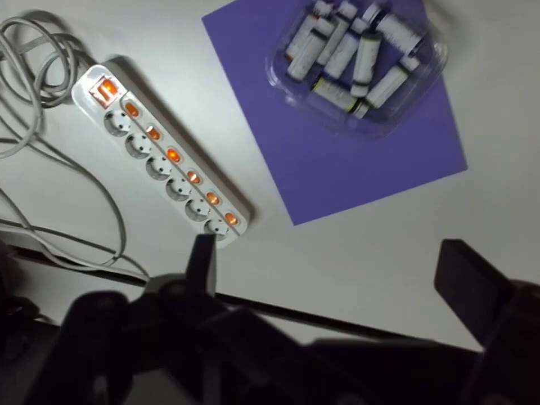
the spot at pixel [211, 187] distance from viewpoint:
60.0 centimeters
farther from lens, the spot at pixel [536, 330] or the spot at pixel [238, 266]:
The spot at pixel [238, 266]
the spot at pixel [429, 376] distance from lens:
8.8 centimeters
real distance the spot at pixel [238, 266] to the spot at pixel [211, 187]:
16.5 centimeters
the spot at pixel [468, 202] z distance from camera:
61.1 centimeters
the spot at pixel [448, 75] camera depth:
54.1 centimeters
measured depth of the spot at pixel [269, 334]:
9.0 centimeters
